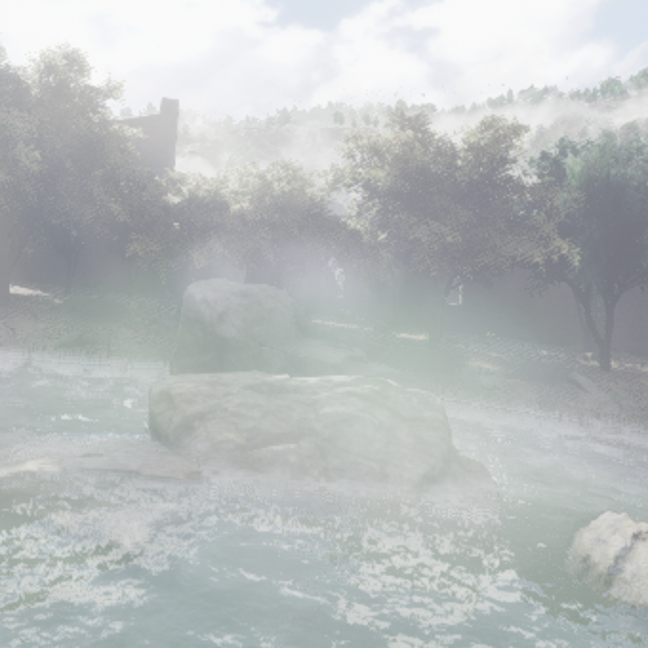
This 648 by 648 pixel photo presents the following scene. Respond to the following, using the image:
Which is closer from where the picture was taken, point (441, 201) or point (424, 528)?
point (424, 528)

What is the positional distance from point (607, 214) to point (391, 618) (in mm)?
25353

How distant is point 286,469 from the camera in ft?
47.6

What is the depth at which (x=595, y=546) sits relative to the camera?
1444cm

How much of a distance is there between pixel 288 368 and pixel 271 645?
43.9 ft

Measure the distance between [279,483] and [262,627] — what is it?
3298 mm

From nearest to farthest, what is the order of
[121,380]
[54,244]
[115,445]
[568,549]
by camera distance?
[115,445] → [568,549] → [121,380] → [54,244]

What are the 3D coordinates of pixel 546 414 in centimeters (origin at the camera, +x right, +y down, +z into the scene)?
(883, 337, 2665)

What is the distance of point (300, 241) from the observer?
29.9 m

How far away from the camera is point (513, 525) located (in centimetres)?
1812

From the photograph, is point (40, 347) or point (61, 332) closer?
point (40, 347)

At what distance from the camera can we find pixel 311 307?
4420 cm

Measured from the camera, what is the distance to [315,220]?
3147cm

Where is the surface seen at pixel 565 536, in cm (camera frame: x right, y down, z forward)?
(618, 532, 1785)

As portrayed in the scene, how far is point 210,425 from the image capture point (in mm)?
14899

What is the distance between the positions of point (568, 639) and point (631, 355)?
33.5m

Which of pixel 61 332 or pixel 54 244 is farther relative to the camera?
pixel 54 244

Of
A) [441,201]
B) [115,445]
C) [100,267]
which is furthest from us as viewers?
[100,267]

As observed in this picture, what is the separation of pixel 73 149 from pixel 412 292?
26.0m

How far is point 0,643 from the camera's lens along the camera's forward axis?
9.80m

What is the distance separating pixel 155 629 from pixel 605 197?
28.6 m

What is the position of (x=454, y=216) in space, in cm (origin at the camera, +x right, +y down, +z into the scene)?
(591, -512, 2830)

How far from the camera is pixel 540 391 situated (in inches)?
1131
